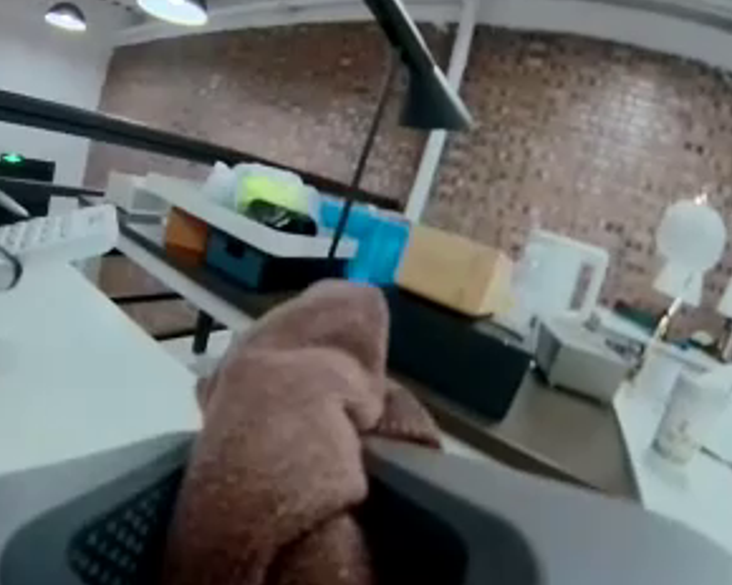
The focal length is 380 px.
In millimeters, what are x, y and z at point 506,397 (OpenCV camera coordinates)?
(153, 113, 415)

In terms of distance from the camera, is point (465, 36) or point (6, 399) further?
point (465, 36)

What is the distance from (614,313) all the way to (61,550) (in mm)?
2363

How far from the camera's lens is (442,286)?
47.5 cm

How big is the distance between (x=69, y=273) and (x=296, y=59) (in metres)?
3.390

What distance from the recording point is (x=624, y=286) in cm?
215.6

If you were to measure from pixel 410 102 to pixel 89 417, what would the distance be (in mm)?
613

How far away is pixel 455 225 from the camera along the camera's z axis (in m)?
2.566

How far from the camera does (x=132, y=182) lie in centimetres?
76.5

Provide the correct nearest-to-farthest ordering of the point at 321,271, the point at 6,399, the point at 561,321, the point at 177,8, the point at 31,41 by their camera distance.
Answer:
the point at 6,399 < the point at 321,271 < the point at 561,321 < the point at 177,8 < the point at 31,41

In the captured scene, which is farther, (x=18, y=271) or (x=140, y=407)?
(x=140, y=407)

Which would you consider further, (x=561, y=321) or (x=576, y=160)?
(x=576, y=160)

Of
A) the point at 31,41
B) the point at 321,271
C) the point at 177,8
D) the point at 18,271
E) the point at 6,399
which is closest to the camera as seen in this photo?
the point at 18,271

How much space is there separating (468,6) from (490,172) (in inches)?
45.43

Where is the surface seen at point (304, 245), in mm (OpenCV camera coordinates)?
(-90, -69, 557)

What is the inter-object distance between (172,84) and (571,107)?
4202 mm

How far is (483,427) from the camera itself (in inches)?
15.73

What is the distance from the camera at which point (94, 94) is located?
14.038ft

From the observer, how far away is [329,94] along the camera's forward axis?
9.545 feet

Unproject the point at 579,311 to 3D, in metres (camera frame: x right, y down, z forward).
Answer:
(0.509, 0.051, 0.896)

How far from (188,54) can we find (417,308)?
4778 millimetres

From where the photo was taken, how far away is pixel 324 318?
0.104 metres

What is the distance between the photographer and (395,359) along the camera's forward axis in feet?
1.532
